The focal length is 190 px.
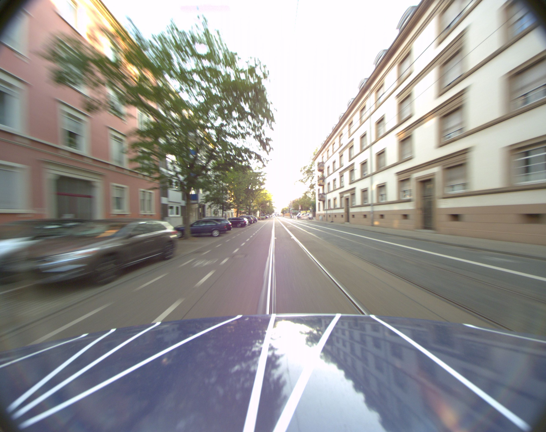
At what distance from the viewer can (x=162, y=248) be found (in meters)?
6.91

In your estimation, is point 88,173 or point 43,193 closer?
point 43,193

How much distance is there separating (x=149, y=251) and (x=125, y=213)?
1021 centimetres

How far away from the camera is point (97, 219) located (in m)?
11.7

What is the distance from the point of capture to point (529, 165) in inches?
379

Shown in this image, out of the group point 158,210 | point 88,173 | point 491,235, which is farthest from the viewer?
point 158,210

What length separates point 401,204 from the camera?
15.7 meters

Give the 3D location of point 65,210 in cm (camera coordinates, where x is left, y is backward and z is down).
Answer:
(1278, -1174, -45)

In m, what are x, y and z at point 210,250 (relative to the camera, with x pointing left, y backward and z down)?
(3.30, -9.98, 1.68)

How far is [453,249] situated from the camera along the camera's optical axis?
8.95 metres

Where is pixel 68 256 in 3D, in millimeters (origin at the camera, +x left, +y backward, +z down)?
(4402, -4110, 824)

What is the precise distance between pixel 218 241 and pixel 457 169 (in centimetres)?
1535

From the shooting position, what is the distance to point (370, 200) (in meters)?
20.9

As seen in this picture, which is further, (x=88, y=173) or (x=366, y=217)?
(x=366, y=217)

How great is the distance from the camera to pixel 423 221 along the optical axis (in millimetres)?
13813

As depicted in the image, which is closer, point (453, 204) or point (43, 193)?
point (43, 193)

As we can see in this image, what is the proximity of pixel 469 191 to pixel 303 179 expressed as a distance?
42970 mm

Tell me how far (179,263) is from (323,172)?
125ft

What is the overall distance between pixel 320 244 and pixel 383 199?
12.4 metres

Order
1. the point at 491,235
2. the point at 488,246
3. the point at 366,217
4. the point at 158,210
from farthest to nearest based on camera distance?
the point at 366,217 > the point at 158,210 > the point at 491,235 > the point at 488,246

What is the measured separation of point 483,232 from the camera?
9.59m

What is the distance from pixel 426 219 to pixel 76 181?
22076 mm

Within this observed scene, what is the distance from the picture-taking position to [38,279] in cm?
393
